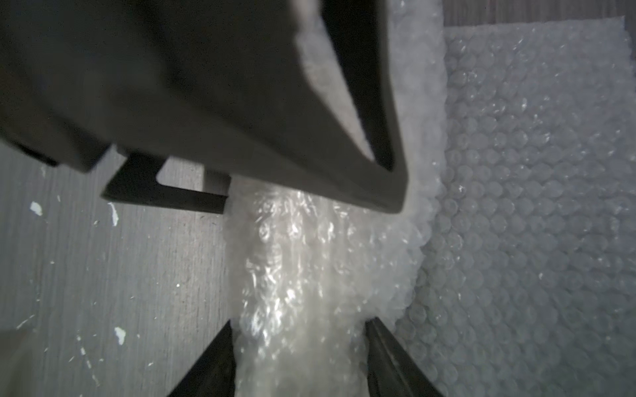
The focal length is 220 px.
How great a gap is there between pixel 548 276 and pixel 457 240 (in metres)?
0.05

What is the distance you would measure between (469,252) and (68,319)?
26.4cm

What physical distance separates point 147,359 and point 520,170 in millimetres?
254

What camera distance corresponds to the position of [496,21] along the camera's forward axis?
138 mm

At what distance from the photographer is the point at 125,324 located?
148mm

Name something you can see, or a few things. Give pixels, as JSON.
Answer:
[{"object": "vase", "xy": [310, 282]}]

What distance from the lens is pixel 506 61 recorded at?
0.14 meters

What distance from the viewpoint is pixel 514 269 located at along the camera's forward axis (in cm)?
12.5

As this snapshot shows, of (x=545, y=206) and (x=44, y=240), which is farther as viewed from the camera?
(x=44, y=240)

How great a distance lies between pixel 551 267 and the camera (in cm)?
12.3

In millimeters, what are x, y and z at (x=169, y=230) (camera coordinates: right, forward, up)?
(-94, 151, -19)

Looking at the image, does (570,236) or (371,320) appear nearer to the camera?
(371,320)

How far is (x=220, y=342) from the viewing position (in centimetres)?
7.7

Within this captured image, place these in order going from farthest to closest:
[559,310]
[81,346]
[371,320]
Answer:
[81,346], [559,310], [371,320]

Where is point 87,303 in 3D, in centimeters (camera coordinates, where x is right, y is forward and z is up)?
(-15.1, 15.2, -6.6)

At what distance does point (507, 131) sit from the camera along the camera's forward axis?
13.1 centimetres

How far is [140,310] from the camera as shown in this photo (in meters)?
0.15
